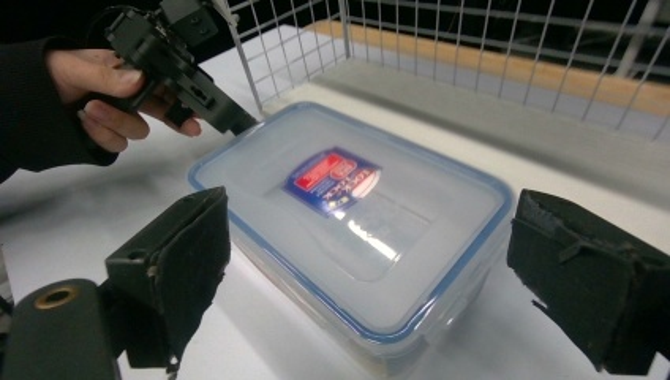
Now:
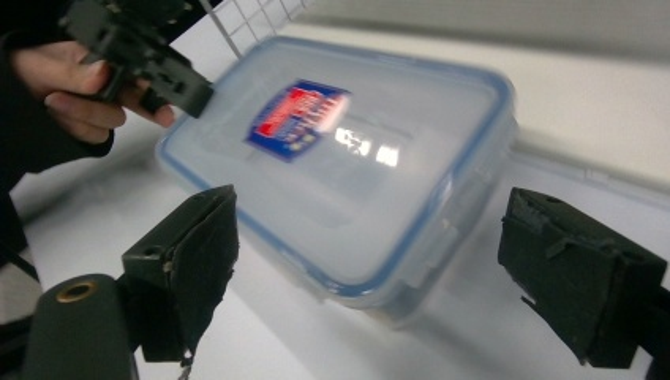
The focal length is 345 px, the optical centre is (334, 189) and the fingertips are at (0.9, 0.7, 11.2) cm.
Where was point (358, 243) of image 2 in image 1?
[385, 299]
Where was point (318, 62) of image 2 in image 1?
[353, 135]
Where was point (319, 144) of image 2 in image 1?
[354, 207]
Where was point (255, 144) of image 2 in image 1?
[292, 194]
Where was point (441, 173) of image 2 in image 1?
[455, 255]
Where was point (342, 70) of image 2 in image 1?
[375, 148]
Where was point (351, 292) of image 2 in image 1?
[378, 340]
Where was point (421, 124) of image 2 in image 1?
[439, 212]
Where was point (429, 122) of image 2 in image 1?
[446, 212]
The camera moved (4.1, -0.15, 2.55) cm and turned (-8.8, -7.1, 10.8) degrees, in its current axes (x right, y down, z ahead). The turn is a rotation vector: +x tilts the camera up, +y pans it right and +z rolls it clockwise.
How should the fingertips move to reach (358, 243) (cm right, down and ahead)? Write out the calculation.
Match in image 1: (385, 299)
Lens distortion: small
With the camera's turn undone = (385, 299) rotated by (8.8, 7.1, -10.8) degrees = (442, 230)
Parallax in x = 442 - 358 = 84 px
Pixels from centre = 442 - 334 = 108 px
Depth = (focal length · move right - pixels from centre · move ahead) / parallax = (345 · 4.1 - 108 · 2.55) / 84 = (1414.5 - 275.4) / 84 = 1139.1 / 84 = 13.6 cm
Right of the camera = (x - centre x) · depth / focal length = (358 - 334) · 13.6 / 345 = 0.9 cm
Down from the camera = (y - centre y) · depth / focal length = (243 - 189) · 13.6 / 345 = 2.1 cm
Offset = (right, down, depth) - fingertips = (0.9, 2.1, 13.6) - (0.9, 0.7, 11.2) = (0.0, 1.4, 2.4) cm
Between the fingers? no
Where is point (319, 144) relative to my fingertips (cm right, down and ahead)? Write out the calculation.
Match in image 1: (354, 207)
Lens distortion: small
With the camera's turn undone = (354, 207) rotated by (8.8, 7.1, -10.8) degrees = (396, 146)
Parallax in x = 396 - 319 = 77 px
Pixels from centre = 396 - 334 = 62 px
Depth = (focal length · move right - pixels from centre · move ahead) / parallax = (345 · 4.1 - 62 · 2.55) / 77 = (1414.5 - 158.1) / 77 = 1256.4 / 77 = 16.3 cm
Right of the camera = (x - centre x) · depth / focal length = (319 - 334) · 16.3 / 345 = -0.7 cm
Down from the camera = (y - centre y) · depth / focal length = (144 - 189) · 16.3 / 345 = -2.1 cm
Offset = (right, down, depth) - fingertips = (-0.7, -2.1, 16.3) - (0.9, 0.7, 11.2) = (-1.6, -2.8, 5.1) cm
Between the fingers? no
